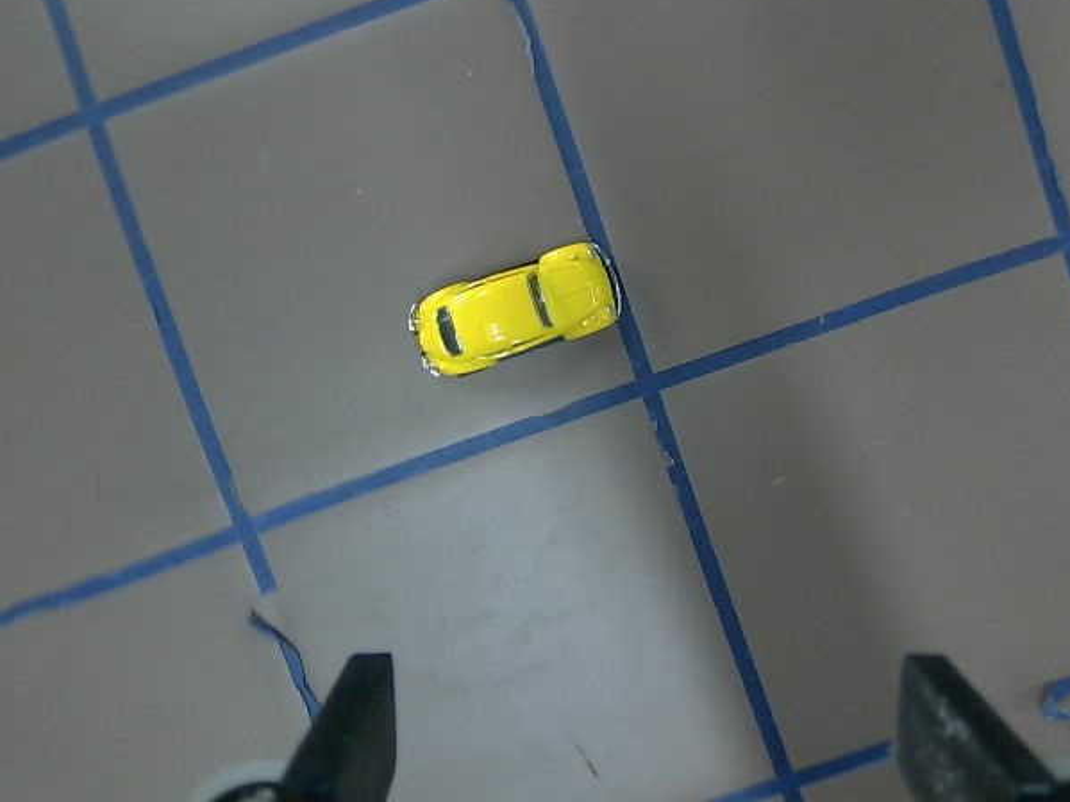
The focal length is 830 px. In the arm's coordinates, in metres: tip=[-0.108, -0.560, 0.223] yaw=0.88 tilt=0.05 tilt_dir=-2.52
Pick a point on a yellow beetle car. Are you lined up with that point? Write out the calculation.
Yellow beetle car: pixel (561, 297)
Where the gripper would land: (627, 445)
Gap right in the image ≈ -0.031 m
Gap up in the image ≈ 0.073 m
Image right, in the arm's axes = (cos(yaw), sin(yaw)) = (cos(0.88), sin(0.88)) = (0.637, 0.771)
Image up, in the arm's axes = (-sin(yaw), cos(yaw)) = (-0.771, 0.637)
Move = gap right × image right + gap up × image up = -0.031 × (0.637, 0.771) + 0.073 × (-0.771, 0.637) = (-0.076, 0.023) m
Goal = tip + move = (-0.108, -0.560) + (-0.076, 0.023) = (-0.184, -0.537) m
Distance to move = √((-0.076)² + 0.023²) = 0.079 m
Lined up (within 0.02 m)? 0.079 ≥ 0.02, so no
